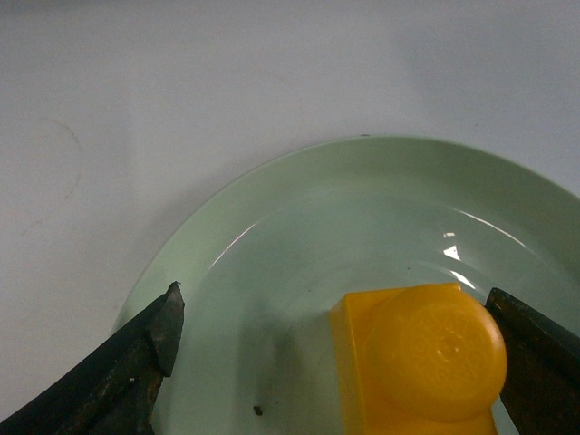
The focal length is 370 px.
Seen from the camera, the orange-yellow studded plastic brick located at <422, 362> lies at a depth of 69 mm.
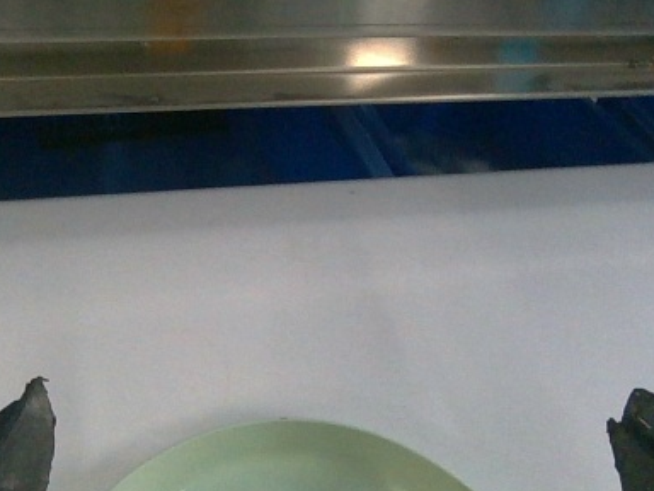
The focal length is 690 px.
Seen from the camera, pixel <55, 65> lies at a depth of 272 mm.
